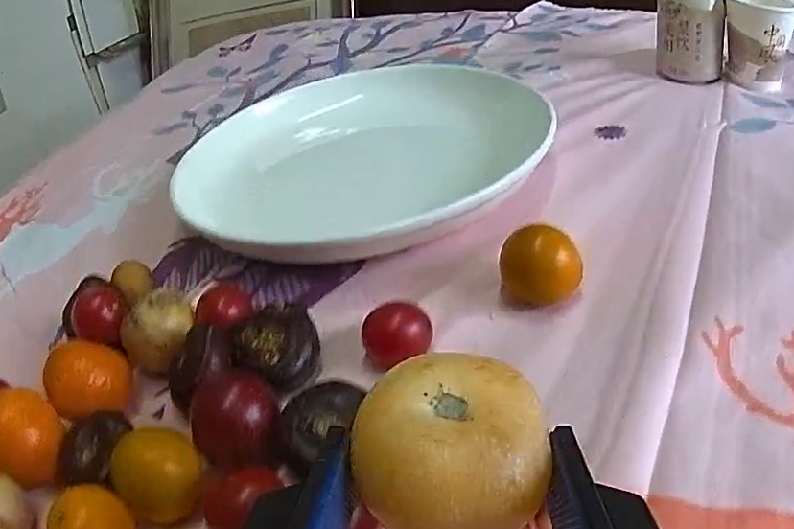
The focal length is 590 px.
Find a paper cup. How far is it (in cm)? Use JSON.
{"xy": [758, 38], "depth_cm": 43.0}
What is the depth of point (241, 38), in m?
0.779
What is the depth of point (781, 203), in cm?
31.0
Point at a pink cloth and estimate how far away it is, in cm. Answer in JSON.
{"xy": [783, 311], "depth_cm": 24.8}
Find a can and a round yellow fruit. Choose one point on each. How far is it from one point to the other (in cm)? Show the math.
Can: pixel (689, 34), depth ≈ 45.7 cm
Round yellow fruit: pixel (451, 451), depth ≈ 10.4 cm
Gap across the image ≈ 33.2 cm
Depth gap = 45.7 − 10.4 = 35.3 cm
Straight-line distance = √(gap across the image² + depth gap²) = √(33.2² + 35.3²) = 48.5 cm
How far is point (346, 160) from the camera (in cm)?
40.8
